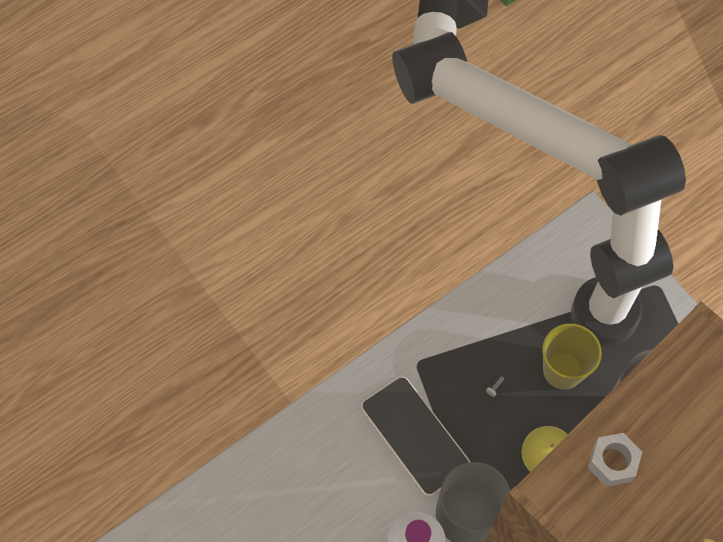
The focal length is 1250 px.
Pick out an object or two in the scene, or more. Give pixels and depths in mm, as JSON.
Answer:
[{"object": "mug", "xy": [471, 501], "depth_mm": 1617}, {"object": "cup", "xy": [570, 355], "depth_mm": 1698}]

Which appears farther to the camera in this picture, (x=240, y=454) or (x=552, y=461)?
(x=240, y=454)

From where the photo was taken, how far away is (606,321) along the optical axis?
5.502 ft

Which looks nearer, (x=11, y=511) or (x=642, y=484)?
(x=642, y=484)

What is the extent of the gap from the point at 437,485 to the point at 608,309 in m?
0.321

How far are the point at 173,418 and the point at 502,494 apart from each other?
88.4 cm

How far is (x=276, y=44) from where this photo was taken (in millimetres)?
2614

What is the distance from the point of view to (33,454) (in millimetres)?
2259

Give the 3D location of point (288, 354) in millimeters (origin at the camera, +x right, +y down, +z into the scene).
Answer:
(-136, 157, 2338)

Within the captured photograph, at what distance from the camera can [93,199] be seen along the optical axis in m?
2.466

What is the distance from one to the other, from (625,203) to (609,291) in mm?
184

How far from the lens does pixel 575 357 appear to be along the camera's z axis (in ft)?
5.560

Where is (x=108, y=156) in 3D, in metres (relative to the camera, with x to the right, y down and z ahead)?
(-0.507, -0.228, 2.504)

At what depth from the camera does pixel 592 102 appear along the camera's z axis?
2562 millimetres

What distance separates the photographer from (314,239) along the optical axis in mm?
2434

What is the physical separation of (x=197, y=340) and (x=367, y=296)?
1.089 ft

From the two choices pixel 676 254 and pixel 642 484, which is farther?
pixel 676 254

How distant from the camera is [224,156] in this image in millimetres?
2507
